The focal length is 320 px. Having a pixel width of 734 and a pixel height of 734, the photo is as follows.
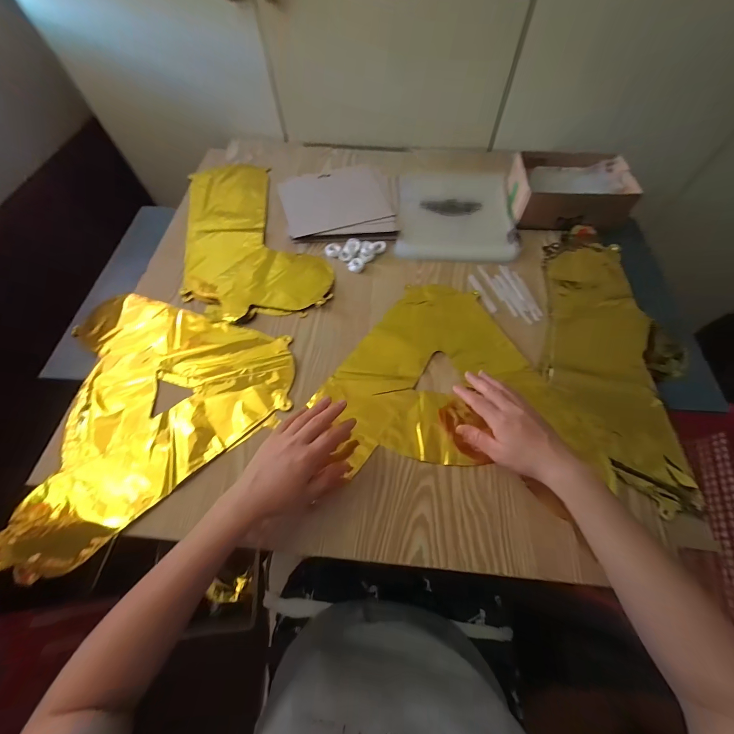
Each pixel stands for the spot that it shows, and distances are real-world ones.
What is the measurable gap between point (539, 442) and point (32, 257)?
4.074ft

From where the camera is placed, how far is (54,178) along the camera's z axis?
33.80 inches

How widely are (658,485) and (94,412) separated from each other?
71.9 centimetres

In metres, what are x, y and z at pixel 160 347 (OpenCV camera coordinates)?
(-0.312, -0.029, 0.479)

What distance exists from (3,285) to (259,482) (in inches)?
37.87

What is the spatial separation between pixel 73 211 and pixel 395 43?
1.001 m

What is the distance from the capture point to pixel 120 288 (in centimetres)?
60.8

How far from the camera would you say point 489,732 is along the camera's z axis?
243 mm

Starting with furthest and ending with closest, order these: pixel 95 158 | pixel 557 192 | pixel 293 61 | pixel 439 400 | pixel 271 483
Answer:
pixel 95 158 → pixel 293 61 → pixel 557 192 → pixel 439 400 → pixel 271 483

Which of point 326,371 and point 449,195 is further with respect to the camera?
point 449,195

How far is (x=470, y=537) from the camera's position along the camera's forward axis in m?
0.355

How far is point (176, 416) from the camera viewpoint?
42.9 centimetres

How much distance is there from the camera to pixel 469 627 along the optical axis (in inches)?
17.48

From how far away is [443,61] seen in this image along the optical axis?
58.5 cm

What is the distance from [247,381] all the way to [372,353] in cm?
18.4

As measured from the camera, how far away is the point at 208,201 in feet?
2.100

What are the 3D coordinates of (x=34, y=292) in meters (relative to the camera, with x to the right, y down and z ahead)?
(-0.914, -0.205, 0.873)

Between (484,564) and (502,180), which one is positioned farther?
(502,180)

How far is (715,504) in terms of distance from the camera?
0.739 m

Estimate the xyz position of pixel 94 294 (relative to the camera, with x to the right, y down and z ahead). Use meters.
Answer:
(-0.498, -0.133, 0.580)

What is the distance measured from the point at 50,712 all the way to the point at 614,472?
573 mm

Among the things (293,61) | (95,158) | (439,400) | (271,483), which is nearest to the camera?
(271,483)

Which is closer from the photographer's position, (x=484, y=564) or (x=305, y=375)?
(x=484, y=564)
